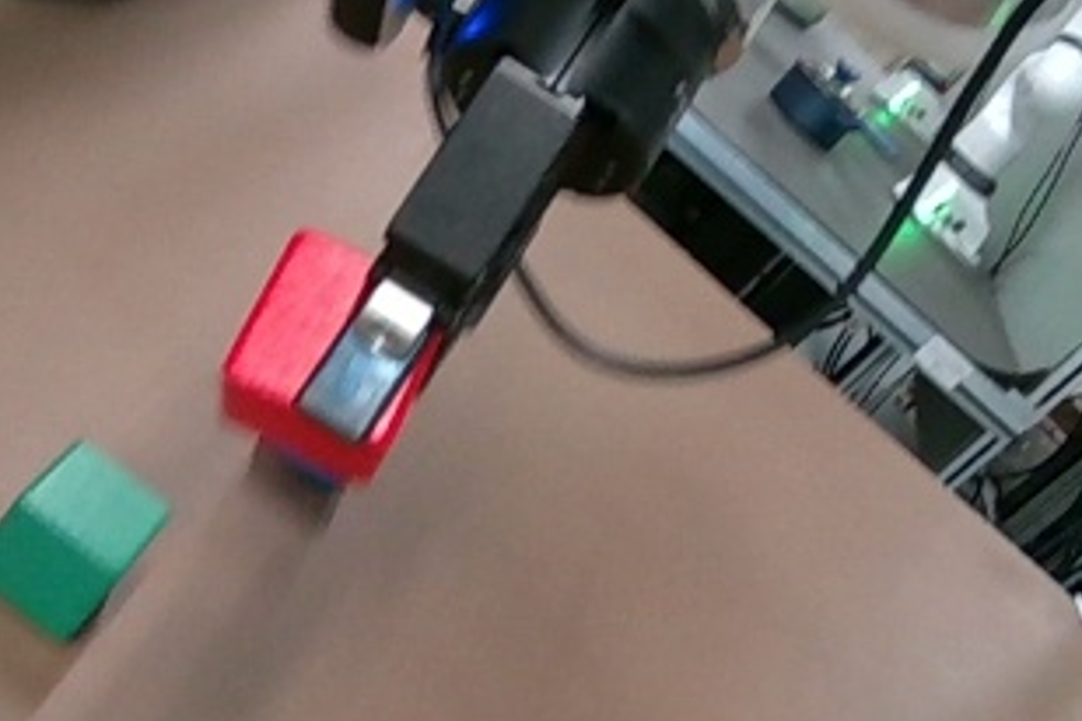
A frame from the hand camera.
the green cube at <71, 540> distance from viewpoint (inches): 21
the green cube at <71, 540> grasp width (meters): 0.07
